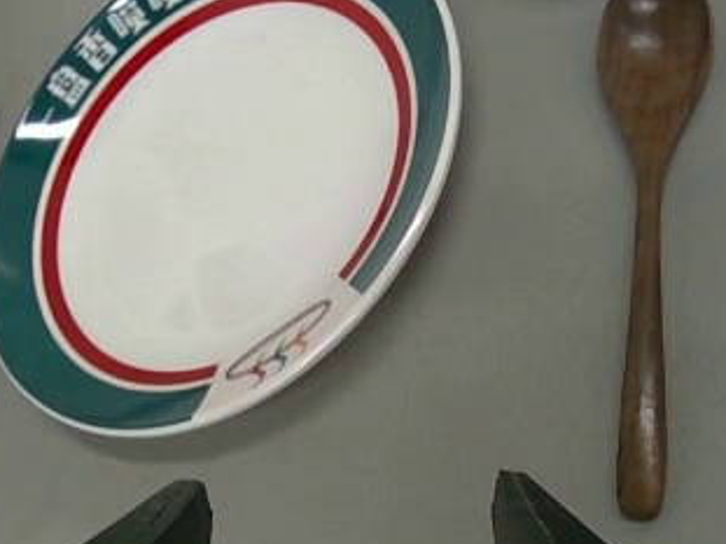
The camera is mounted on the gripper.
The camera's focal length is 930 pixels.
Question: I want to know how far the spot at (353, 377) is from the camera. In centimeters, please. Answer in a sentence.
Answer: The depth is 28 cm.

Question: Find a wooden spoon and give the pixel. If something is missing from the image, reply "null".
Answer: (650, 232)

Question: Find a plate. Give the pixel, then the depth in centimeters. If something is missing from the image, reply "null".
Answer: (215, 162), 35 cm

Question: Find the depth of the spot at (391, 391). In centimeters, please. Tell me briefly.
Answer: Roughly 28 cm.

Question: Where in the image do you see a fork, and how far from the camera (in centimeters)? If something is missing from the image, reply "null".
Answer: null

